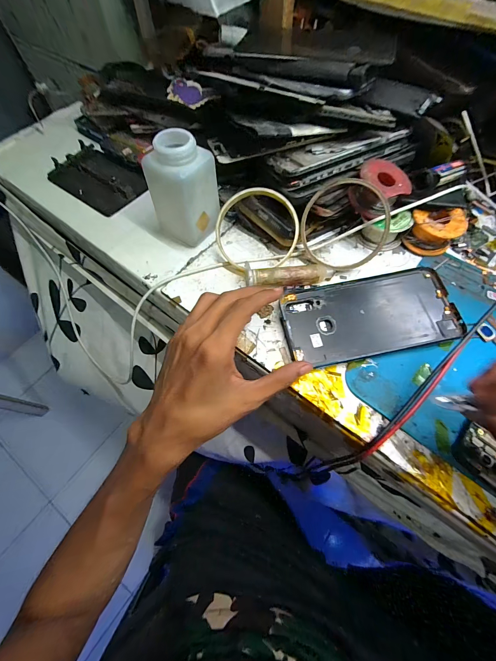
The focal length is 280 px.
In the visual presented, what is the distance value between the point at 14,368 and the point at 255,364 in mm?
1496

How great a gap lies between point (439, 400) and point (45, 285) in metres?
0.517

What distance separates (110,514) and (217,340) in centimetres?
17.4

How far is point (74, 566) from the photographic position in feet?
0.764

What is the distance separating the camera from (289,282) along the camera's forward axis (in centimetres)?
26.7

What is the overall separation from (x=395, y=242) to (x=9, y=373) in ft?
5.237

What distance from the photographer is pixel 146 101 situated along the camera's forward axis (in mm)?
331

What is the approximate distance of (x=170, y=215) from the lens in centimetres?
28.5

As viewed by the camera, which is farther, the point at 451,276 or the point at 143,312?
the point at 143,312

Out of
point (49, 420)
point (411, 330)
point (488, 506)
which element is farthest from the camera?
point (49, 420)

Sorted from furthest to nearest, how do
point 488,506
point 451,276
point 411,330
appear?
point 451,276 > point 411,330 > point 488,506

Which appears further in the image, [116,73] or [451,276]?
[116,73]

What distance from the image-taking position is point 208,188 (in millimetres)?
272

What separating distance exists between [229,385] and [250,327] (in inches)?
2.86

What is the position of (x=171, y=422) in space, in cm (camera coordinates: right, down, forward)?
(-5.5, 6.7, 20.1)

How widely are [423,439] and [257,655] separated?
0.339 m

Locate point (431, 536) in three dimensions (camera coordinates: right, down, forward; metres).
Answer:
(0.178, 0.200, 0.268)

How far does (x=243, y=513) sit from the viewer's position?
1.483 ft

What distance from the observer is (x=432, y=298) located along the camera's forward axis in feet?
0.870

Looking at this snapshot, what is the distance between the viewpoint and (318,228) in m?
0.303

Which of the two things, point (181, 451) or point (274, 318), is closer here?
point (181, 451)

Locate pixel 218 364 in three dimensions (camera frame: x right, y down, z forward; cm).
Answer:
(-2.0, 2.3, 18.8)

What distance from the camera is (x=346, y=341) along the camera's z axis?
9.80 inches
